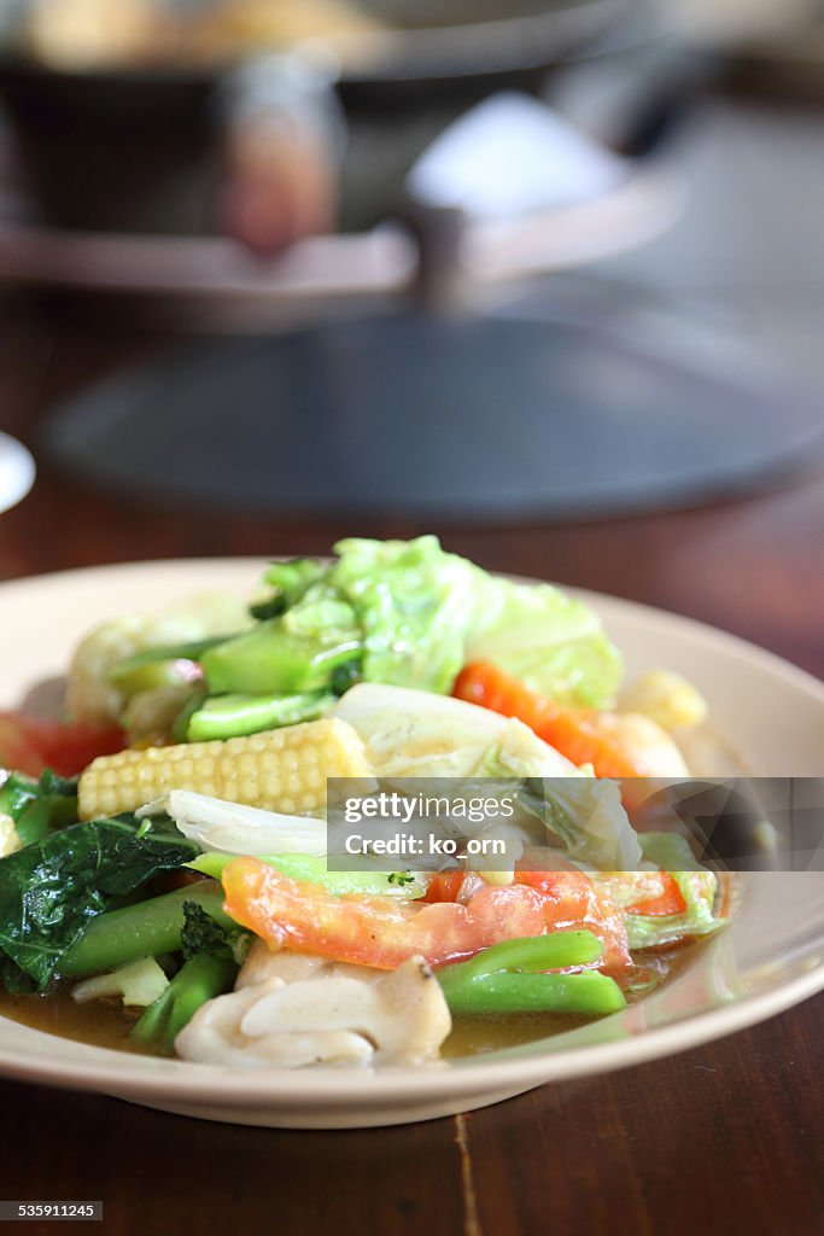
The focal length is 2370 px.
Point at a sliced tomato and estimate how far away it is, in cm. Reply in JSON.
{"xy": [412, 921], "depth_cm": 47.5}
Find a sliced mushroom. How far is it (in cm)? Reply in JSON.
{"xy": [319, 1016], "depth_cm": 44.6}
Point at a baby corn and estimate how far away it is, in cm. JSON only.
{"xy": [231, 769], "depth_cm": 51.2}
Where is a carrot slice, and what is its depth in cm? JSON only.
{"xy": [547, 721], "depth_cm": 55.8}
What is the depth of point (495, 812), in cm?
51.0
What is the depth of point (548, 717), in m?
0.558
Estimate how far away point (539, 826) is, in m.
0.514
